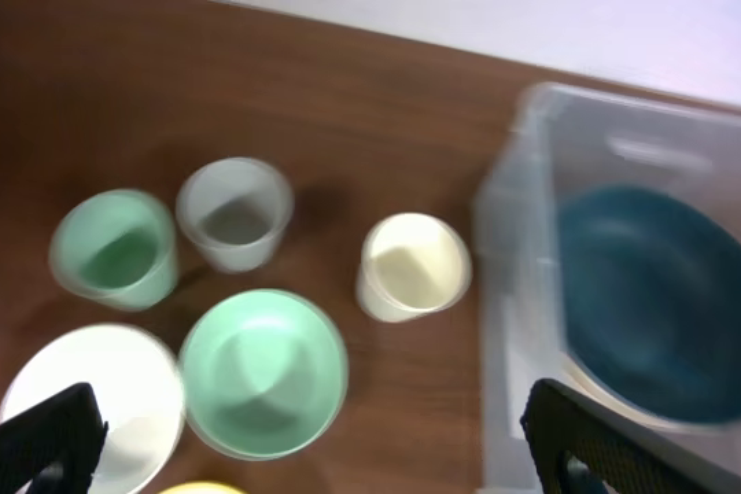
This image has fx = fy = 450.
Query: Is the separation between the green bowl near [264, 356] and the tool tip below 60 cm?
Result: Yes.
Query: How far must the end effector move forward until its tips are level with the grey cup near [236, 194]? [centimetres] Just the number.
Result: 29.6
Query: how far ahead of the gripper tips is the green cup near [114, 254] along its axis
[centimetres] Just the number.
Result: 26.6
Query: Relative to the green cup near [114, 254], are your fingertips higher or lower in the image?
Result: Lower.
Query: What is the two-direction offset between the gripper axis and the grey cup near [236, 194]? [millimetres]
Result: 71 to the left, 55 down
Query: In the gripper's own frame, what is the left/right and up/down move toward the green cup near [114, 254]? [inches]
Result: 6.8 to the left, 3.9 down
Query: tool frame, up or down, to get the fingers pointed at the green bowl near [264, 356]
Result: down
